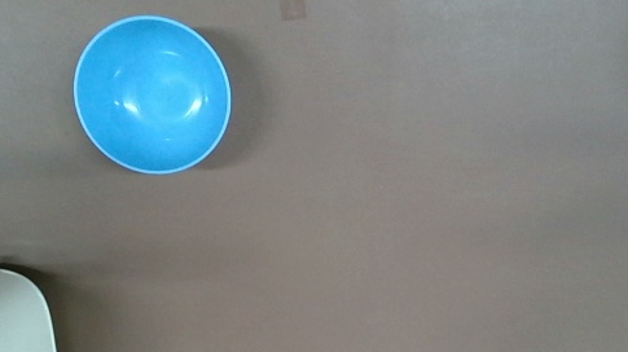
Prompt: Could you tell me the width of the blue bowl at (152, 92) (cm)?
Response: 13.2cm

